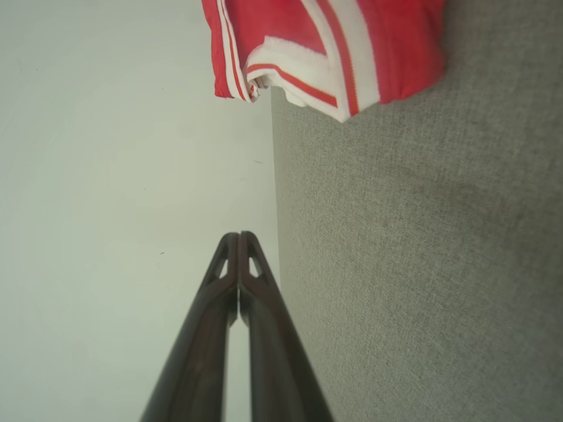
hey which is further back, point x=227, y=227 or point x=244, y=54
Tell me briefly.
Point x=227, y=227, by depth.
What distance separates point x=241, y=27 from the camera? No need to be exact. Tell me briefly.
Around 0.15 metres.
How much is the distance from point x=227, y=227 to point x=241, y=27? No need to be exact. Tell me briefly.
That's roughly 0.45 metres.
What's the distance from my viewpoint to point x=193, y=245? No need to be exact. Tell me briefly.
Close to 0.57 metres.
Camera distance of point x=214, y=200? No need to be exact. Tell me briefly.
Looks like 0.56 metres.
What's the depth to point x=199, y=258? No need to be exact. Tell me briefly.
Around 0.58 metres.
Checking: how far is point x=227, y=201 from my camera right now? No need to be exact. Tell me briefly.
Estimated at 0.56 metres.
